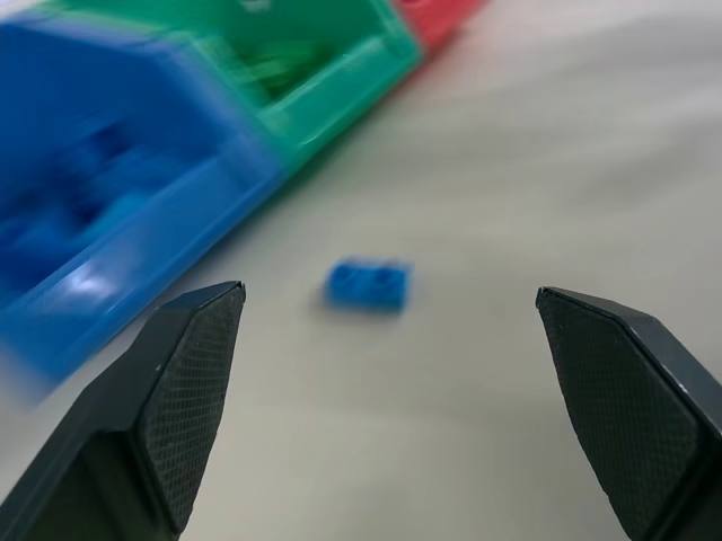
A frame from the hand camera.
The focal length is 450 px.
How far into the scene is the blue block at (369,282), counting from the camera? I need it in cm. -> 18.0 centimeters
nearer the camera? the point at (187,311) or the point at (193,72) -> the point at (187,311)
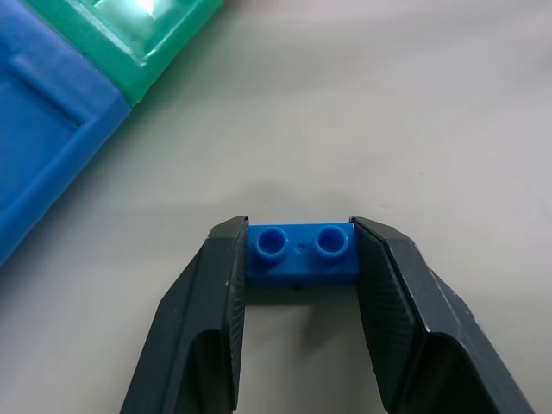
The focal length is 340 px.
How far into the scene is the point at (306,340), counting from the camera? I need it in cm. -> 9.3 centimeters
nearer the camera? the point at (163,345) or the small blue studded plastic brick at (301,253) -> the point at (163,345)
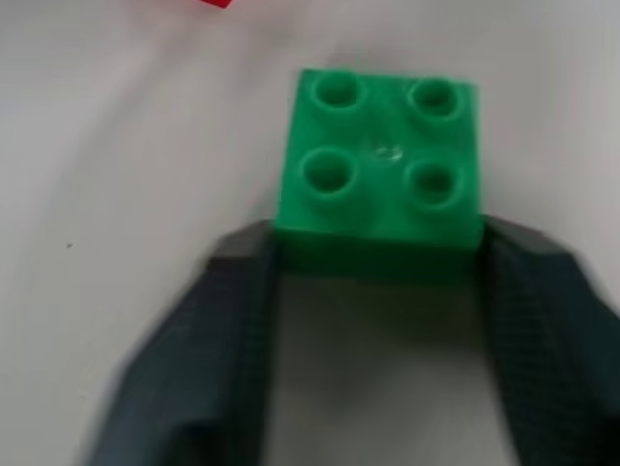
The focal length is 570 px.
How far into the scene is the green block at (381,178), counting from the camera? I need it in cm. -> 8.5 centimeters
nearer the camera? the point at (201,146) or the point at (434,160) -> the point at (434,160)
